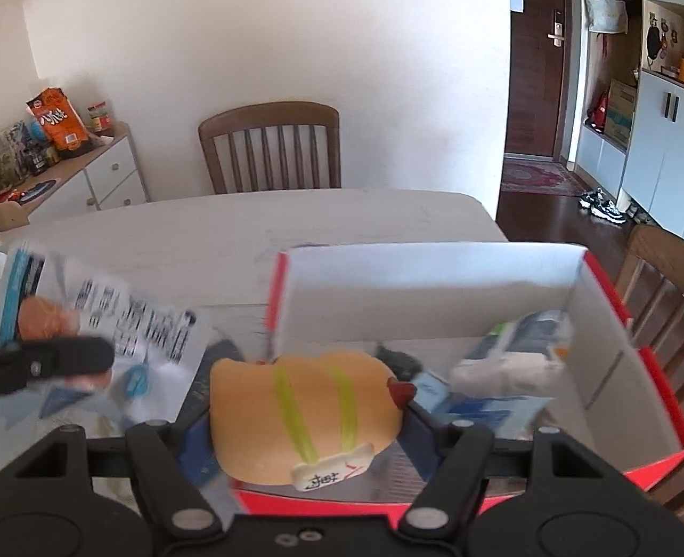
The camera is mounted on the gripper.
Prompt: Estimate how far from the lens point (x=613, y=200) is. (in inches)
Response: approx. 85.0 in

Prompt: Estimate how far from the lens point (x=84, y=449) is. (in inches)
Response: approx. 2.6 in

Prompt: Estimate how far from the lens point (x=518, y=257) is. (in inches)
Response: approx. 12.9 in

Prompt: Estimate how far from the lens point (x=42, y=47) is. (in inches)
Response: approx. 37.3 in

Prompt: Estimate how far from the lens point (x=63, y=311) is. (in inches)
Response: approx. 5.8 in

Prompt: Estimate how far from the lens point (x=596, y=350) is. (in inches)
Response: approx. 11.4 in

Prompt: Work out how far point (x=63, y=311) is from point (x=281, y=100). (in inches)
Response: approx. 46.3 in

